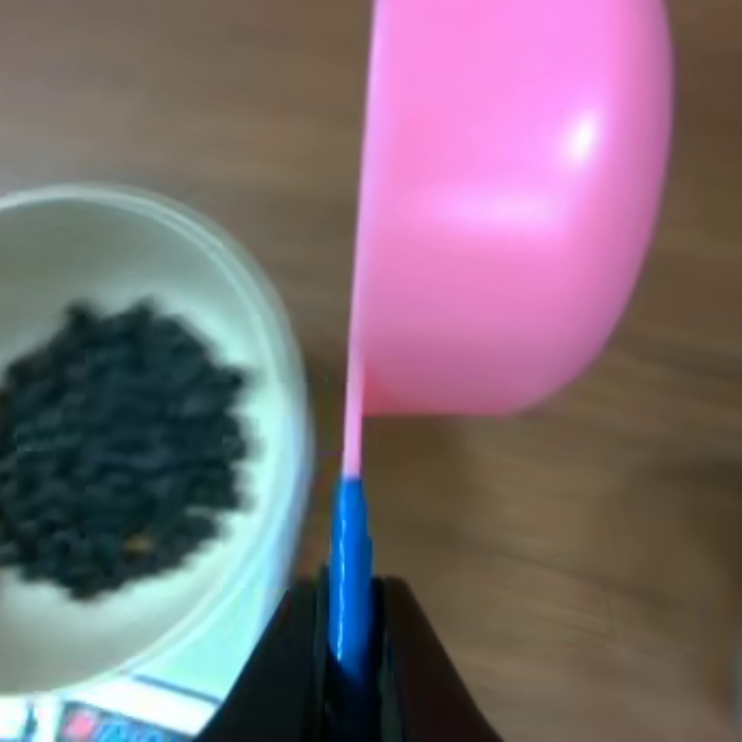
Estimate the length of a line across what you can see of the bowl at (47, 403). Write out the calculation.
Real size ~ 16.4 cm
Edges: (47, 189), (47, 689)
Size in the image = 689 - 189 = 500 px
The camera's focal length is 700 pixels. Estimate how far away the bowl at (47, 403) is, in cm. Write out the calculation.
Depth = focal length * real size / size in the image = 700 * 16.4 / 500 = 23.0 cm
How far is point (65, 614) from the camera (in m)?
0.253
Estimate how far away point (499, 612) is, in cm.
29.0
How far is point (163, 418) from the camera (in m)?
0.271
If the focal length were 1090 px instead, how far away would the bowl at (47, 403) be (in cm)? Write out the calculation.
Depth = focal length * real size / size in the image = 1090 * 16.4 / 500 = 35.8 cm
